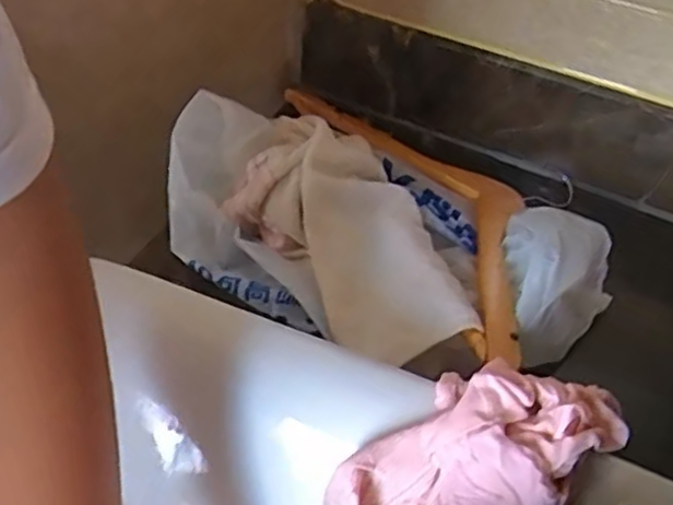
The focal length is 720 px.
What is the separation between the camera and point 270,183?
0.568 meters

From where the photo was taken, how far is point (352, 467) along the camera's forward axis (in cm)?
34.6

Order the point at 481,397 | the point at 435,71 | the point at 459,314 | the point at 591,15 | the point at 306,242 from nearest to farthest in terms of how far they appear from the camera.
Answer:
the point at 481,397
the point at 459,314
the point at 306,242
the point at 591,15
the point at 435,71

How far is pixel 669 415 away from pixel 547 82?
35.7 cm

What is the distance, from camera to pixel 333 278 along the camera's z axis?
0.528 m

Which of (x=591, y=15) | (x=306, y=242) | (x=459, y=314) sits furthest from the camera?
(x=591, y=15)

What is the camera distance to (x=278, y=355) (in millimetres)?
413

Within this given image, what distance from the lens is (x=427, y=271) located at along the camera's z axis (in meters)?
0.506

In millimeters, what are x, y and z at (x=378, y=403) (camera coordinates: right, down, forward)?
(23, 84, 399)

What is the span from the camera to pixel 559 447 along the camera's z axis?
1.033 feet

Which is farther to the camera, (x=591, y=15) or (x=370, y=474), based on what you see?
(x=591, y=15)

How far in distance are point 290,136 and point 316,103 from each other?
0.455 feet

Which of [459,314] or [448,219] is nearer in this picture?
[459,314]

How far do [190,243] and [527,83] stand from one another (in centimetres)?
33.8

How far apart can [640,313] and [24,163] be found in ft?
1.919

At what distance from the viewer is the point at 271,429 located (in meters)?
0.413

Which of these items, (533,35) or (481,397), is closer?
(481,397)

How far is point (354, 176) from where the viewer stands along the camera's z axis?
22.85 inches

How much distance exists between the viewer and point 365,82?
754 mm

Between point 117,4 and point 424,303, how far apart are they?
41.1 cm

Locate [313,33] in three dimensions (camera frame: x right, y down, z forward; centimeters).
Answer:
(-2.5, -23.4, 76.4)

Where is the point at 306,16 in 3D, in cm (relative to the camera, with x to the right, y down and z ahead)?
(-3.1, -24.6, 74.6)

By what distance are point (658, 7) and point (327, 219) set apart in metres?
0.327
